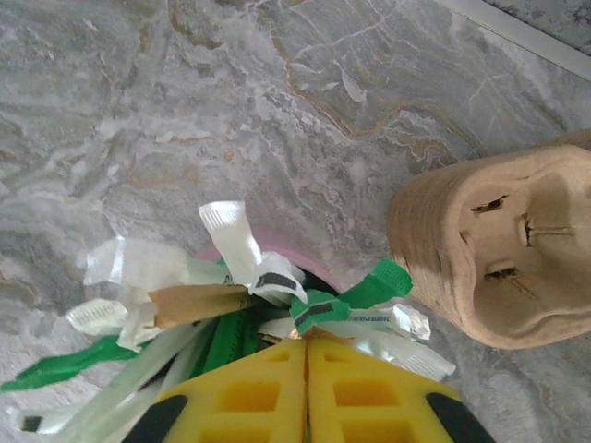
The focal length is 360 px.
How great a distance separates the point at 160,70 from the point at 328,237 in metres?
0.195

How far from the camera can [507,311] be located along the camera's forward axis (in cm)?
21.1

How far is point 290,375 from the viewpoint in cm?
7.1

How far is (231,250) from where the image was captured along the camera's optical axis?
101 millimetres

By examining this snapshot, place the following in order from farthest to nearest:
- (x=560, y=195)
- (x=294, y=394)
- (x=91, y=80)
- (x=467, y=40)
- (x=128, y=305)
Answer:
1. (x=467, y=40)
2. (x=91, y=80)
3. (x=560, y=195)
4. (x=128, y=305)
5. (x=294, y=394)

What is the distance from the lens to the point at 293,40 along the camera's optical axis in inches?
11.95

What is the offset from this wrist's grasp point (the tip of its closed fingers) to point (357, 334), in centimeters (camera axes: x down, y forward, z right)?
(-0.4, 0.8, 1.5)

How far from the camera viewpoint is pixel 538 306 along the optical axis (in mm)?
205

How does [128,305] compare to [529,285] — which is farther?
[529,285]

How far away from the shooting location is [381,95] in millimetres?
316

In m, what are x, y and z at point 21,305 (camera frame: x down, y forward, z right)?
(0.067, 0.285, -0.221)

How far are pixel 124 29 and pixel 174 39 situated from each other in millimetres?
39

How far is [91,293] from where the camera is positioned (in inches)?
11.48

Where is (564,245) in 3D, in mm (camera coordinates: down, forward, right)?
(14, 219, 162)

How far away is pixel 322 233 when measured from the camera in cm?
31.5

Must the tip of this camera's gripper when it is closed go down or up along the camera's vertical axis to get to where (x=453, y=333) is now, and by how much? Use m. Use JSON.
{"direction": "down", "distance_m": 0.069}

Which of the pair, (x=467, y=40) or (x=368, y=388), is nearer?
(x=368, y=388)

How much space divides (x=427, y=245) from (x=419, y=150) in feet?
0.452

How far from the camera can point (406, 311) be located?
10.1 cm

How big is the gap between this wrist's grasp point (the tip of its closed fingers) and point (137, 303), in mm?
49

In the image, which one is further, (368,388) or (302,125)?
(302,125)

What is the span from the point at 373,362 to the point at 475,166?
158 millimetres

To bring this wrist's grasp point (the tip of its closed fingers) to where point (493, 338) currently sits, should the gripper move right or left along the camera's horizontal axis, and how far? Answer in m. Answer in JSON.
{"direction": "right", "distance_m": 0.105}

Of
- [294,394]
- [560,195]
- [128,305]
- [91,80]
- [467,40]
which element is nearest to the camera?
[294,394]

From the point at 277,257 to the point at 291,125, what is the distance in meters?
0.229

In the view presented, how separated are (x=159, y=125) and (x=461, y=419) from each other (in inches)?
11.64

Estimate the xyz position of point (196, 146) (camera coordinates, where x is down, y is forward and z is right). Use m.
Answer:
(-0.062, 0.297, -0.085)
